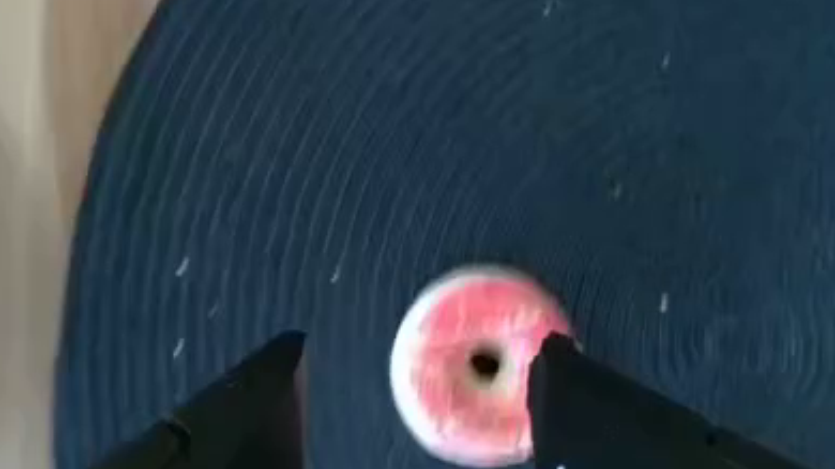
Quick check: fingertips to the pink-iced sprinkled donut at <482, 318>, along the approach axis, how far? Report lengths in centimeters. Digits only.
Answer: 4
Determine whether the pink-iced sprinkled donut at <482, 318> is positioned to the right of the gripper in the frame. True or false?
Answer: true
